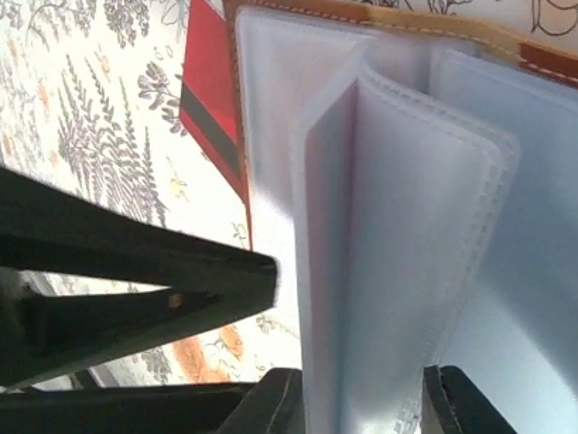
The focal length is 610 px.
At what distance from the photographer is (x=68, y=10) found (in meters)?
0.306

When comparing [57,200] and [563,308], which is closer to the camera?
[563,308]

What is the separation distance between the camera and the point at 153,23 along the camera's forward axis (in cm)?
22.9

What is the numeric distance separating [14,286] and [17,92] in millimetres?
344

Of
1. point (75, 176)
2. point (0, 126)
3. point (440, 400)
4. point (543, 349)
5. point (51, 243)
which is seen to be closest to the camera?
point (440, 400)

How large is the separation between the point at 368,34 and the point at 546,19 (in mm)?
41

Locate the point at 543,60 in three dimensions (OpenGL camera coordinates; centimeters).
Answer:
(4.4, 2.7, -10.0)

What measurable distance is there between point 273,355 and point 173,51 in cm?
11.7

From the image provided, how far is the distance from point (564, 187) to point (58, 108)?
1.096 feet

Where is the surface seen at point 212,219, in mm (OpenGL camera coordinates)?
(-28, -1, -237)

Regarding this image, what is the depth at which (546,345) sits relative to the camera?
4.03 inches

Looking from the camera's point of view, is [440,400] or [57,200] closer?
[440,400]

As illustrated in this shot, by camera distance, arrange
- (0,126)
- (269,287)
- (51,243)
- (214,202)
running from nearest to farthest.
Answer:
(51,243), (269,287), (214,202), (0,126)

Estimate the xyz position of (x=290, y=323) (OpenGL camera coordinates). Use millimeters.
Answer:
(1, -36, -209)

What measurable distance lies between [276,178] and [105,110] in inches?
6.26

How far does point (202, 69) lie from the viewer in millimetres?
206

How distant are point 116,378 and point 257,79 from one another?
0.335 metres

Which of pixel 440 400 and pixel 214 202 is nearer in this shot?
pixel 440 400

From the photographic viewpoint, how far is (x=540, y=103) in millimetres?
93

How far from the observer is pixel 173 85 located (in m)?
0.231

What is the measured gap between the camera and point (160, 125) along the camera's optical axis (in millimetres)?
252

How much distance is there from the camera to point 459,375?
84 mm

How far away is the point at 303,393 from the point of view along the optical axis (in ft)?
0.315
